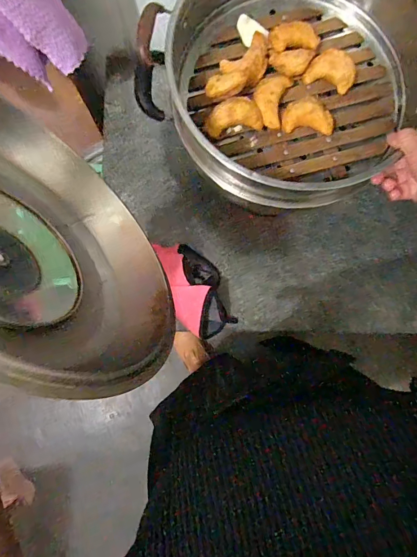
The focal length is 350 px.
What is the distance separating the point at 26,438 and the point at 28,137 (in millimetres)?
1251

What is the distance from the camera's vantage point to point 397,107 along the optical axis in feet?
1.669

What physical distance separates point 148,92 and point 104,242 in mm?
228

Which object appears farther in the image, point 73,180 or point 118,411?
point 118,411

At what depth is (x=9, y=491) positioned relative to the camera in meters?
1.214

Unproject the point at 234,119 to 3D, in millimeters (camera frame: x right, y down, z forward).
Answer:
(36, -215, 477)

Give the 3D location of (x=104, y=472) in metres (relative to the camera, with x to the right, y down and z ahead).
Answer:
(-0.389, 0.728, 1.318)

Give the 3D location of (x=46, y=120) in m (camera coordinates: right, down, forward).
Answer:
(-0.367, -0.357, 0.792)

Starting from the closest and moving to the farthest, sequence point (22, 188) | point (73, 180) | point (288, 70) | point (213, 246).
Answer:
point (22, 188), point (73, 180), point (288, 70), point (213, 246)

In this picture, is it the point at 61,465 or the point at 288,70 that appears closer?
the point at 288,70

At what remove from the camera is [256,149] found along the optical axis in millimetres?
502

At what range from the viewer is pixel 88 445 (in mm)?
1343

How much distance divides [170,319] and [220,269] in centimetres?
33.3

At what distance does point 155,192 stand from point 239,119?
10.58 inches

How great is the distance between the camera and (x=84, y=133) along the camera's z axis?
84.6 cm

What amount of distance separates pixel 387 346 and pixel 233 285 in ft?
1.002

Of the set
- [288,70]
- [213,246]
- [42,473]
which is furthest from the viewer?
[42,473]

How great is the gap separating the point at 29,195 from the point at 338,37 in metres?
0.495

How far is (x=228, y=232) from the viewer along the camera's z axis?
0.683 metres

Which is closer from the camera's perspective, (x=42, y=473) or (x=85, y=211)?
(x=85, y=211)

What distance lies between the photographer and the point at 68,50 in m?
0.533

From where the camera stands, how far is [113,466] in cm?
132.8

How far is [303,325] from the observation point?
2.293ft
